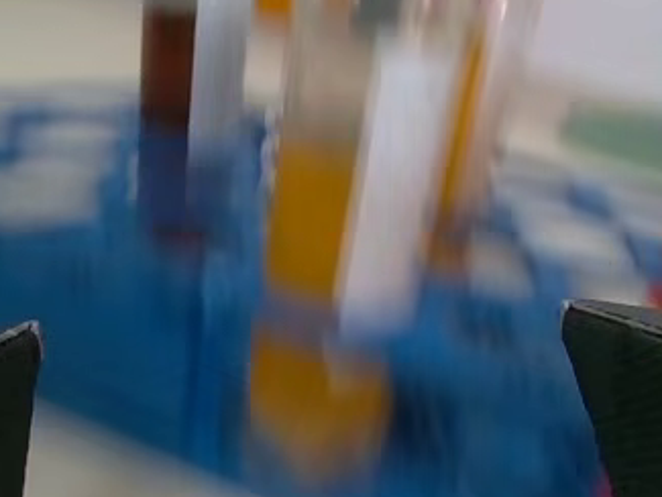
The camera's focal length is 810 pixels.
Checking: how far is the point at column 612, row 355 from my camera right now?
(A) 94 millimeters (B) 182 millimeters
(A)
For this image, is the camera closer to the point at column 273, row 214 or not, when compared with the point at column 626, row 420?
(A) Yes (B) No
(B)
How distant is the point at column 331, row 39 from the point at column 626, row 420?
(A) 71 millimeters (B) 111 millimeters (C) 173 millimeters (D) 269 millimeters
(A)
